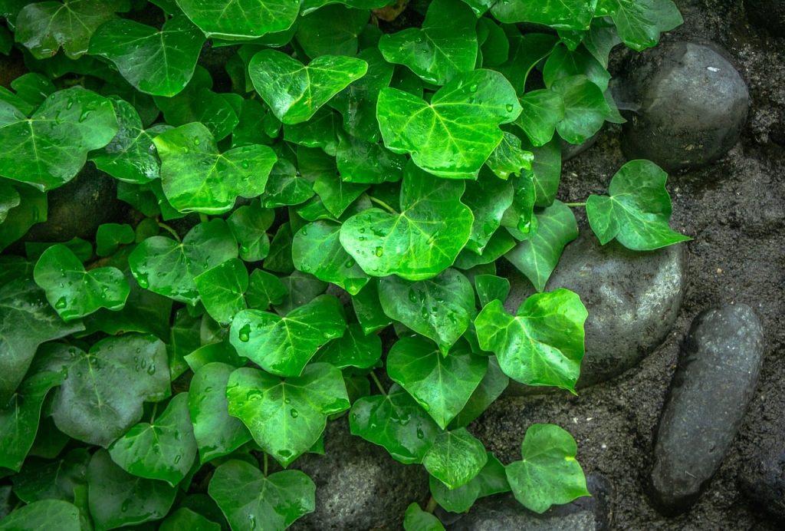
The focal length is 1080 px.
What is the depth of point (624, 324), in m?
0.669
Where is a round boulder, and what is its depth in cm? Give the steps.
Location: (683, 106)
Endpoints: (651, 159), (716, 50)
Size in pixels = √((716 − 651)² + (159 − 50)²) = 127 px
Real size ≈ 8.1 cm
Depth = focal length × real size / size in pixels = 1080 × 8.1 / 127 = 68.9 cm
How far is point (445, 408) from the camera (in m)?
0.625
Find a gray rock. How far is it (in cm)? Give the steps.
Location: (706, 404)
Endpoints: (666, 513), (742, 305)
Size in pixels = √((742 − 666)² + (513 − 305)²) = 221 px
Real size ≈ 13.9 cm
Depth = focal length × real size / size in pixels = 1080 × 13.9 / 221 = 67.9 cm
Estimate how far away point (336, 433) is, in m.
0.683
